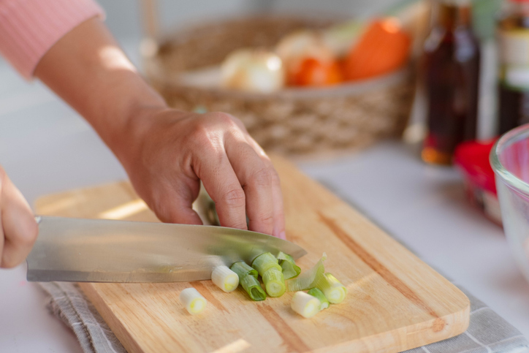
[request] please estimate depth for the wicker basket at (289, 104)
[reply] Approx. 92.9 centimetres
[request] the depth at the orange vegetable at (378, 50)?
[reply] Approx. 98.0 centimetres
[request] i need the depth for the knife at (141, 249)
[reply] Approx. 70.9 centimetres
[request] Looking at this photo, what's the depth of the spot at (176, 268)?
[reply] Approx. 71.9 centimetres
